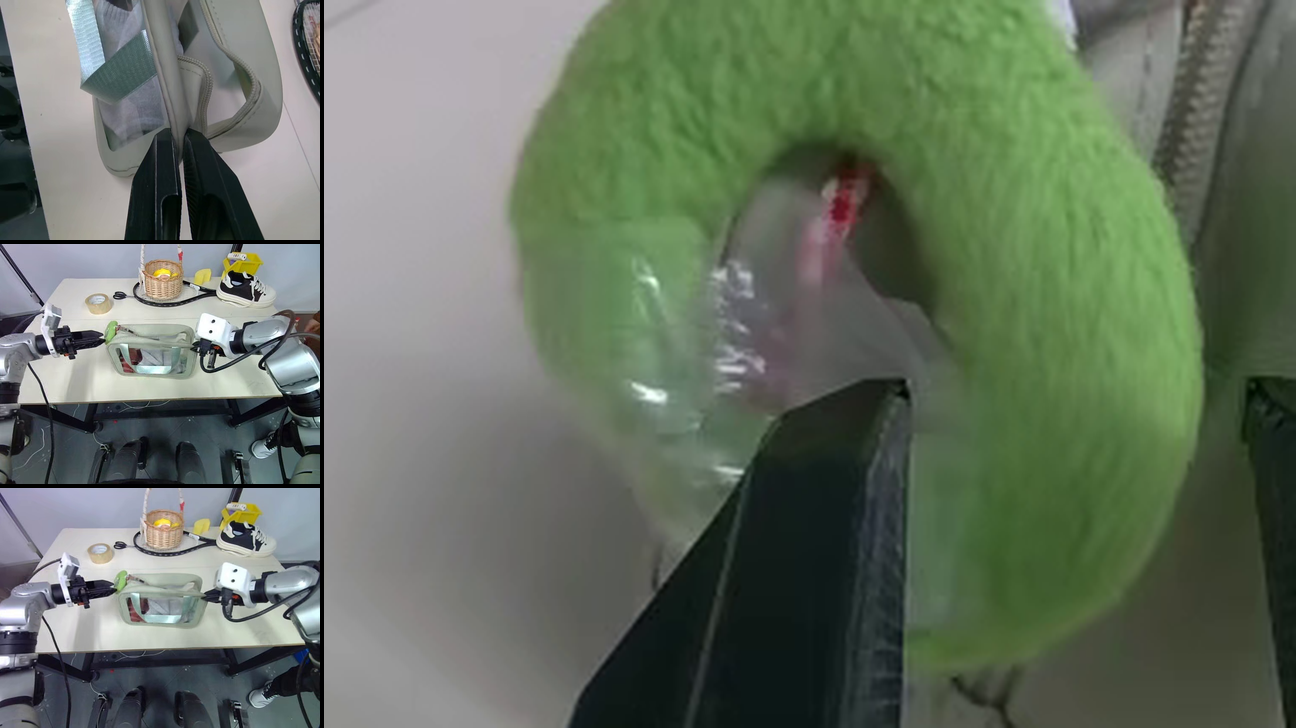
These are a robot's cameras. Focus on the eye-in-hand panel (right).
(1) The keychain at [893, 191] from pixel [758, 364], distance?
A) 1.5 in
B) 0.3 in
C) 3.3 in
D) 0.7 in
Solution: D) 0.7 in
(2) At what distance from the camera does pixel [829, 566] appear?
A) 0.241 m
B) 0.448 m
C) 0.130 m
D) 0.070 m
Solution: D) 0.070 m
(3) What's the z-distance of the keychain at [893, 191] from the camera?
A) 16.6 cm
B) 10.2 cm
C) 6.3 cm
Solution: B) 10.2 cm
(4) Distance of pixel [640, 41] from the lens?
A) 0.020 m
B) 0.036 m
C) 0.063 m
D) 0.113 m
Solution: D) 0.113 m
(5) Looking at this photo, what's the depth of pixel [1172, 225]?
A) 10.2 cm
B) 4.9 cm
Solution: A) 10.2 cm
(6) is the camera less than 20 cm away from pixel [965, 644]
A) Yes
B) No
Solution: A) Yes
